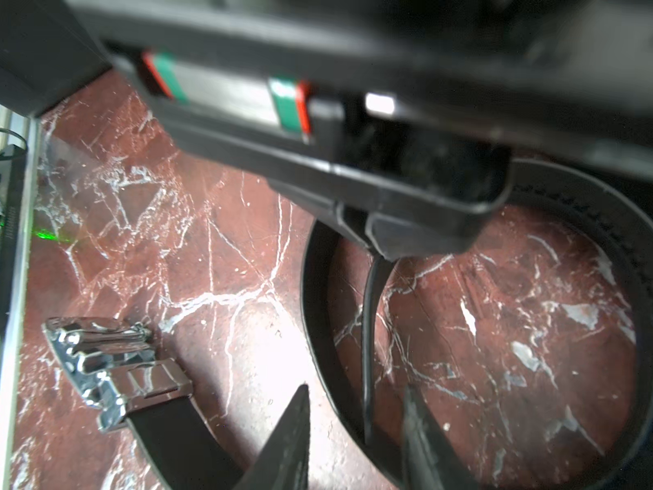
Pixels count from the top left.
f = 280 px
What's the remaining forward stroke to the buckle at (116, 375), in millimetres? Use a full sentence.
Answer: Along the tool axis, the buckle at (116, 375) sits beyond the tool tip by 32 millimetres.
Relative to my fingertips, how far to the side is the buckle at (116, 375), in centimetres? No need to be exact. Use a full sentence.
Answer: Lining my fingers up with the buckle at (116, 375) takes a sideways move of 12 centimetres left.
